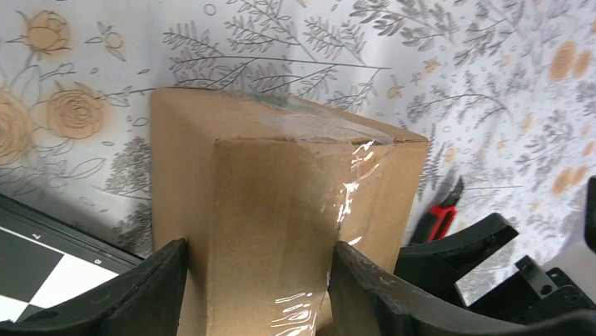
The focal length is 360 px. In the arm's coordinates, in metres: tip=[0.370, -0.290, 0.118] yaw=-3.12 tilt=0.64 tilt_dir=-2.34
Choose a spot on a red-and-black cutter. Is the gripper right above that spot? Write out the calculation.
Red-and-black cutter: at (435, 221)
Spot straight below the gripper: (261, 248)
Gap right in the image ≈ 0.237 m
Gap up in the image ≈ -0.085 m (measured in the arm's xy plane; from this camera angle, the point appears above the landing spot)
Image right, in the arm's axes = (cos(yaw), sin(yaw)) = (cos(-3.12), sin(-3.12)) = (-1.000, -0.022)
Image up, in the arm's axes = (-sin(yaw), cos(yaw)) = (0.022, -1.000)
Move = gap right · image right + gap up · image up = 0.237 · (-1.000, -0.022) + (-0.085) · (0.022, -1.000) = (-0.239, 0.080) m
New position = tip + move = (0.370, -0.290) + (-0.239, 0.080) = (0.131, -0.210) m
Distance to move = √((-0.239)² + 0.080²) = 0.252 m
Lined up (within 0.02 m)? 0.252 ≥ 0.02, so no
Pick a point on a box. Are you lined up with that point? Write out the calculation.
Box: at (286, 175)
Spot straight below the gripper: (261, 248)
Gap right in the image ≈ 0.000 m
Gap up in the image ≈ 0.038 m
Image right, in the arm's axes = (cos(yaw), sin(yaw)) = (cos(-3.12), sin(-3.12)) = (-1.000, -0.022)
Image up, in the arm's axes = (-sin(yaw), cos(yaw)) = (0.022, -1.000)
Move = gap right · image right + gap up · image up = 0.000 · (-1.000, -0.022) + 0.038 · (0.022, -1.000) = (0.001, -0.038) m
New position = tip + move = (0.370, -0.290) + (0.001, -0.038) = (0.371, -0.328) m
Distance to move = √(0.001² + (-0.038)²) = 0.038 m
Lined up (within 0.02 m)? 0.038 ≥ 0.02, so no
